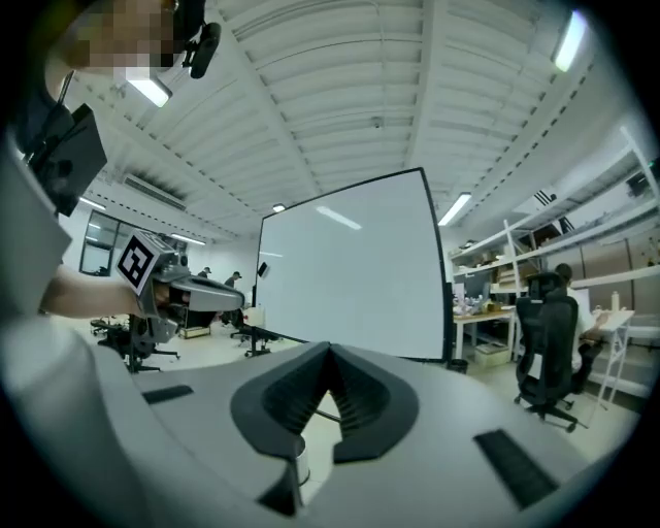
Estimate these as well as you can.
| camera depth of the surface at (452, 337) | 48.0 cm |
| range the surface at (354, 229) to the surface at (429, 256) | 38.3 cm |
| deeper of the surface at (429, 256) and the surface at (354, 229) | the surface at (354, 229) |
| the surface at (441, 302) distance from lens | 53.1 cm |
| which nearer the surface at (408, 261) vs the surface at (232, 341) | the surface at (408, 261) |
| distance from camera to the surface at (213, 200) | 275.1 cm |
